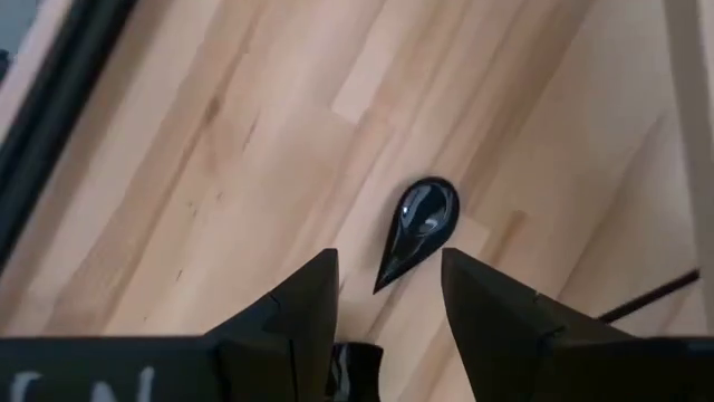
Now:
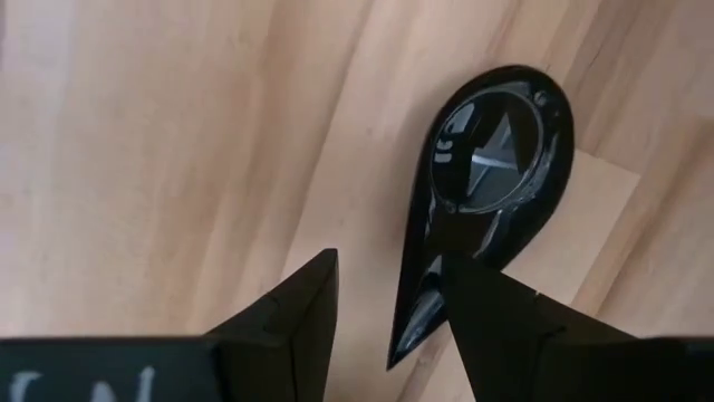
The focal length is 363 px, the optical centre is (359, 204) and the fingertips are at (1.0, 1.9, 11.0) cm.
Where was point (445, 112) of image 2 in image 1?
[408, 191]
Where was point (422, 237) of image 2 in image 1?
[396, 241]
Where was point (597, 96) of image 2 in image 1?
[471, 192]
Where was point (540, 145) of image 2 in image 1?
[446, 210]
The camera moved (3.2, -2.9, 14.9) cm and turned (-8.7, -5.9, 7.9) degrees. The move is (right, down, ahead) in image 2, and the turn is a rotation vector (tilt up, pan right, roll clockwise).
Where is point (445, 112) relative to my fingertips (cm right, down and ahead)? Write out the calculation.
Match in image 1: (408, 191)
Lens distortion: small, but there's too little parallax to triangulate reliably
Estimated depth ≈ 10.2 cm
Right of the camera = (x - centre x) · depth / focal length = (445 - 359) · 10.2 / 363 = 2.4 cm
Down from the camera = (y - centre y) · depth / focal length = (112 - 204) · 10.2 / 363 = -2.6 cm
From the fingertips = (right, down, depth) - fingertips = (2.4, -2.6, 10.2) - (1.0, 1.9, 11.0) = (1.4, -4.5, -0.8) cm
Is that point where the fingertips would close? no
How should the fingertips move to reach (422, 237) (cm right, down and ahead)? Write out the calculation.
Match in image 1: (396, 241)
Lens distortion: small
With the camera's turn undone = (396, 241) rotated by (8.7, 5.9, -7.9) degrees = (435, 178)
Parallax in y = 178 - 237 = -59 px
Pixels from centre = 178 - 204 = -26 px
Depth = (focal length · move down - pixels from centre · move ahead) / parallax = (363 · (-2.9) - (-26) · 14.9) / (-59) = (-1052.7 - (-387.4)) / (-59) = -665.3 / (-59) = 11.3 cm
Right of the camera = (x - centre x) · depth / focal length = (422 - 359) · 11.3 / 363 = 2.0 cm
Down from the camera = (y - centre y) · depth / focal length = (237 - 204) · 11.3 / 363 = 1.0 cm
From the fingertips = (right, down, depth) - fingertips = (2.0, 1.0, 11.3) - (1.0, 1.9, 11.0) = (1.0, -0.9, 0.3) cm
Is that point where the fingertips would close? maybe
